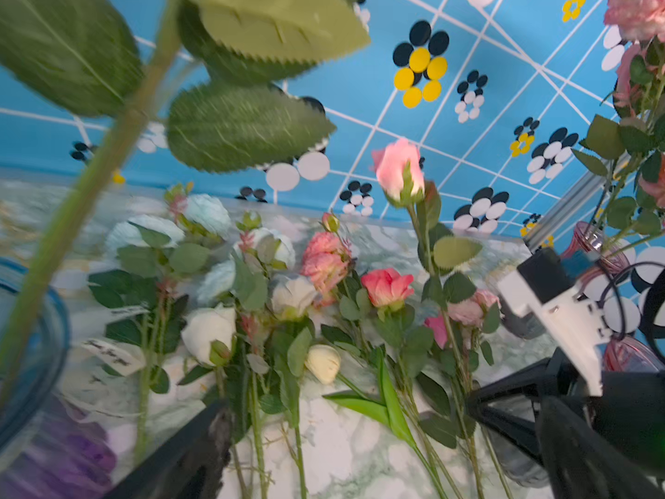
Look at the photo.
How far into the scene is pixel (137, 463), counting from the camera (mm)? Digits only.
311
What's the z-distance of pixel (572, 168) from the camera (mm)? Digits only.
683
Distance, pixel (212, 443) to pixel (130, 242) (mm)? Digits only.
357
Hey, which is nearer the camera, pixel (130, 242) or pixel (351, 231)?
pixel (130, 242)
